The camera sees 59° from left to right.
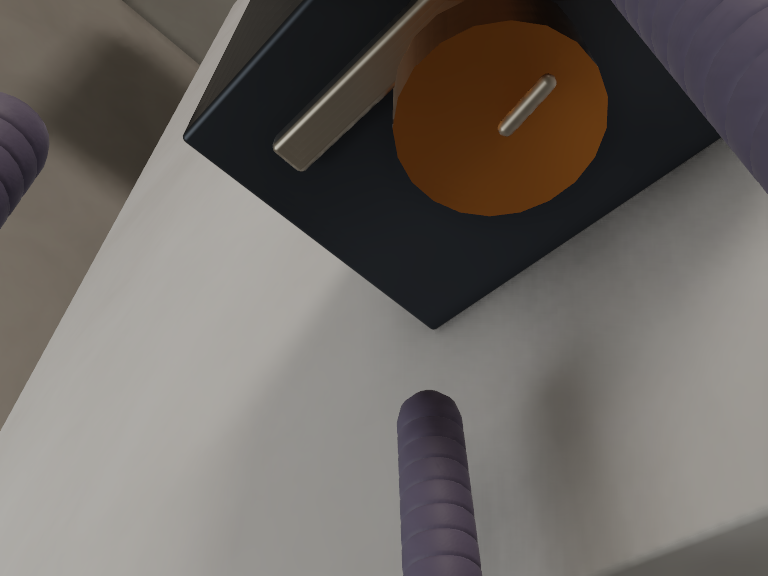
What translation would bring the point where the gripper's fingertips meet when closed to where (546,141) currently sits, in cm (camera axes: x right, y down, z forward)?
(4.5, -1.7, 2.8)

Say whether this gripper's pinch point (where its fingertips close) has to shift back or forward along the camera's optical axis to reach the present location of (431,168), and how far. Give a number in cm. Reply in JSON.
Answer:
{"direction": "forward", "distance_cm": 3.4}

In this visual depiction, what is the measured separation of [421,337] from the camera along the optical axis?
25.2 centimetres

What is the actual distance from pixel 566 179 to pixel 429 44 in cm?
5.0

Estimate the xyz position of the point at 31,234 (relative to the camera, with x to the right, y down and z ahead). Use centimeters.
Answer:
(-116.5, -17.7, 224.1)

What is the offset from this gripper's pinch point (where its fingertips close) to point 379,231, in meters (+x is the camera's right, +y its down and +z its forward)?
(0.004, 0.001, 0.078)

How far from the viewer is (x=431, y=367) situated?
0.24 metres

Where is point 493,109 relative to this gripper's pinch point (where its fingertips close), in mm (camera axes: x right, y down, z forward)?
(31, -24, 23)

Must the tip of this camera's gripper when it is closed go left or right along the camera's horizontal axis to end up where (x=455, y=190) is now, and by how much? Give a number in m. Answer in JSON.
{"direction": "right", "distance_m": 0.024}

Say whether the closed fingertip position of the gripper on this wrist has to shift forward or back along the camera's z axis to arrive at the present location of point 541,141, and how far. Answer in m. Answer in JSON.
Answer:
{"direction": "forward", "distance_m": 0.028}

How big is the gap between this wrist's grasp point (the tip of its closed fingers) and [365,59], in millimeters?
52

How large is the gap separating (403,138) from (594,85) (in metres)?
0.05

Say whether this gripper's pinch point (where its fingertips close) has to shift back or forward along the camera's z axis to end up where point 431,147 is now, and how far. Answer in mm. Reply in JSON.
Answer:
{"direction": "forward", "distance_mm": 30}

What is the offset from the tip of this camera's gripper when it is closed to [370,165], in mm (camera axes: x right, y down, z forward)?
(1, -17, 62)

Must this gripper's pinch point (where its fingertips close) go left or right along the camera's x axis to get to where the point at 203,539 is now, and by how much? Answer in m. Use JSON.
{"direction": "left", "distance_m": 0.071}

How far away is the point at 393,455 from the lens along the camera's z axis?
0.735ft

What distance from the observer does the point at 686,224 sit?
186 mm

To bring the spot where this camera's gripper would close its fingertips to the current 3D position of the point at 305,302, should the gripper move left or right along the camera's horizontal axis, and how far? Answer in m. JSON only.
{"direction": "left", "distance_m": 0.035}

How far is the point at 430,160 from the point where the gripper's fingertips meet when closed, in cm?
3.9

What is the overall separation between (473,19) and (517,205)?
50 millimetres
